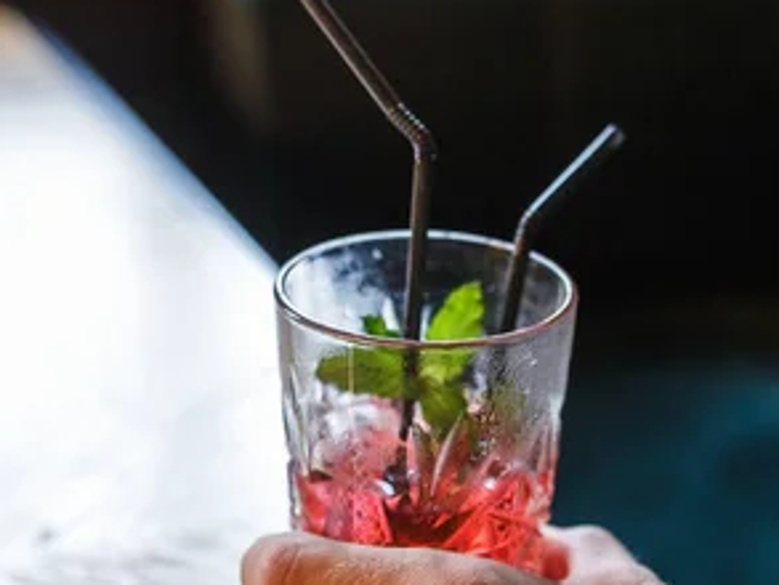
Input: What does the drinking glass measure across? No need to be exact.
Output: 82 millimeters
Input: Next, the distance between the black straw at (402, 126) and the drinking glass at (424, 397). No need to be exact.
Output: 74 millimeters
